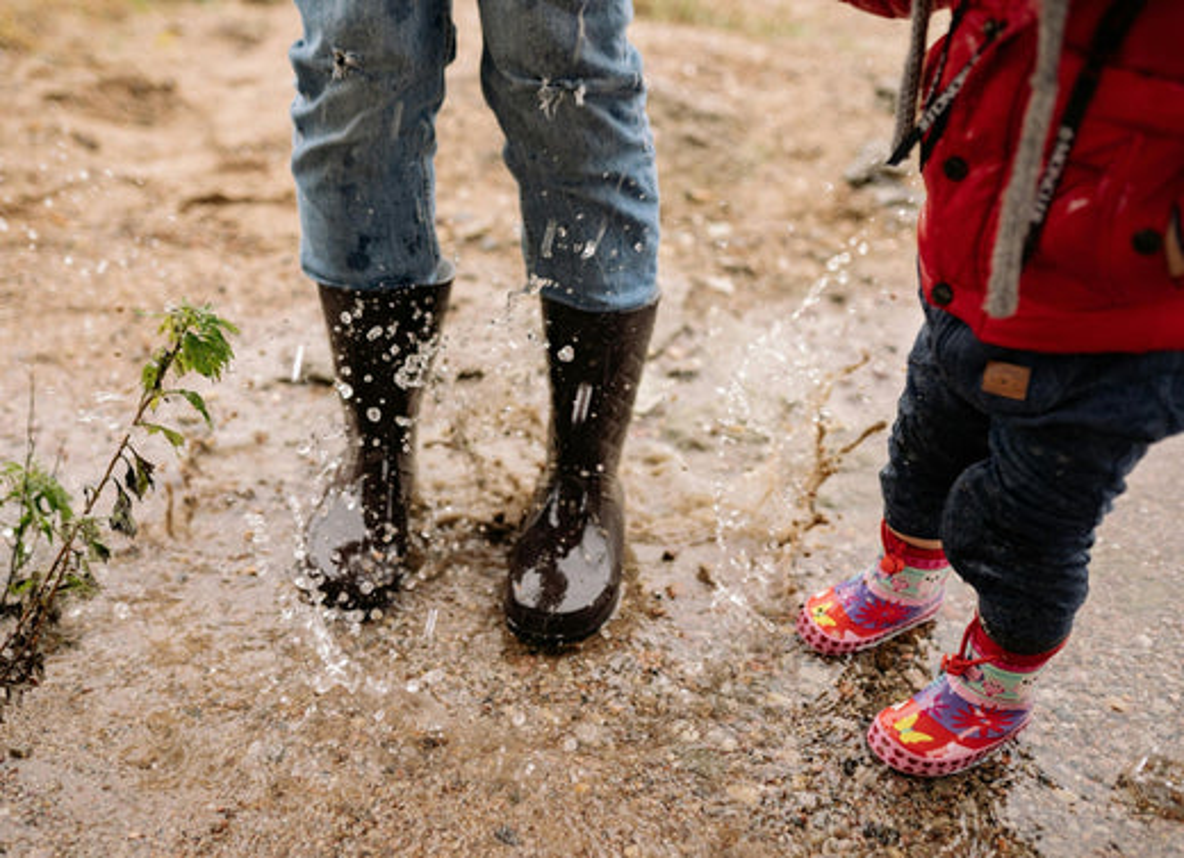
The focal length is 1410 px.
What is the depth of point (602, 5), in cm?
112.8
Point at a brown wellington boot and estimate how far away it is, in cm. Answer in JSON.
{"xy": [581, 476], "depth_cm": 135.7}
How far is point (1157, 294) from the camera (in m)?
0.973
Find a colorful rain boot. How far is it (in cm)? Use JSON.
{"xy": [959, 711], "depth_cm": 118.0}
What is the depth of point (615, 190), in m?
1.216
